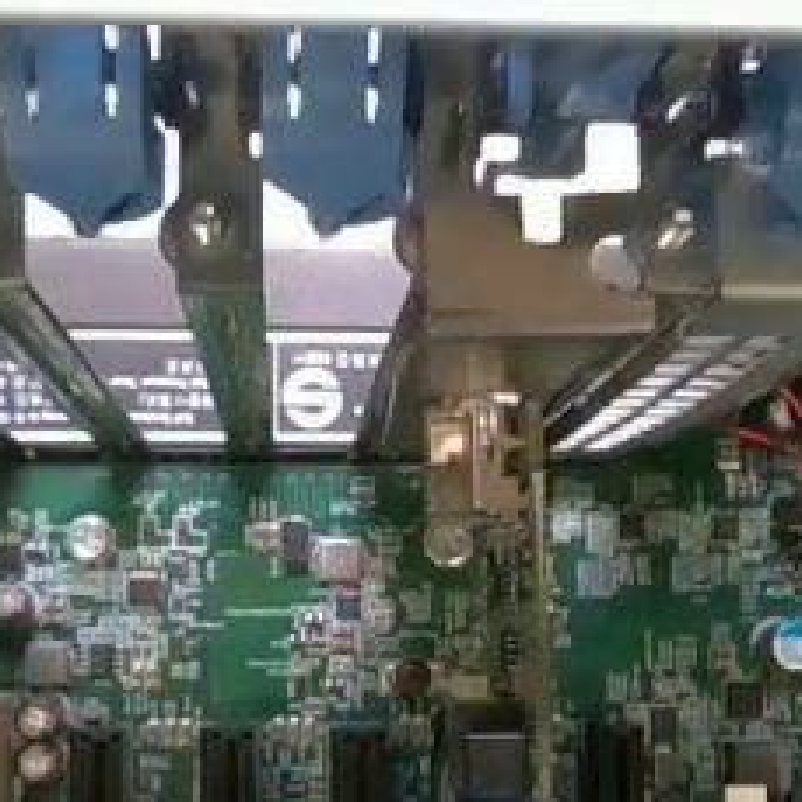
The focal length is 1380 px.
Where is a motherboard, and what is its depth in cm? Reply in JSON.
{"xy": [169, 569], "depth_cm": 22.6}
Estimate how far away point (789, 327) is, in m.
0.13
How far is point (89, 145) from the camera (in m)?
0.10
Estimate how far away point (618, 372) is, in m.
0.15
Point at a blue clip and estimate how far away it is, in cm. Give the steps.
Position in the image: (78, 110)
Edges: (6, 134), (156, 121)
Apparent size = √((156 - 6)² + (134 - 121)²) = 151 px
Real size ≈ 1.1 cm
Depth = focal length × real size / apparent size = 1380 × 1.1 / 151 = 10.1 cm
